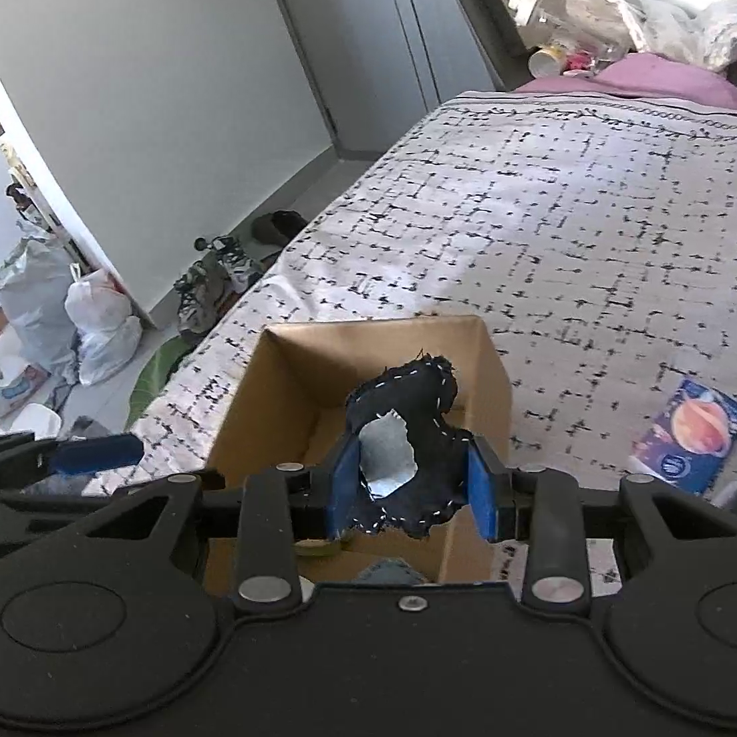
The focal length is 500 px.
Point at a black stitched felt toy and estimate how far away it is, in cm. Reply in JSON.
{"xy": [415, 393], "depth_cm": 14.4}
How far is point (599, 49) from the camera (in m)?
0.756
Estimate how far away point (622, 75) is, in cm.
65.5
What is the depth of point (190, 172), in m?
1.323
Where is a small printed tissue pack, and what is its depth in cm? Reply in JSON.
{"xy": [685, 447], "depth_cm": 25.3}
